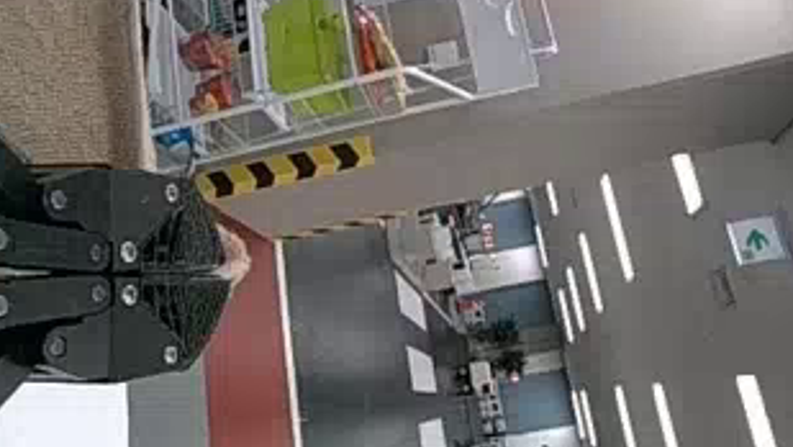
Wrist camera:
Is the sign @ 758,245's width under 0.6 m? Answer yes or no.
Yes
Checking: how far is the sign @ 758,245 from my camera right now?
282.1 cm
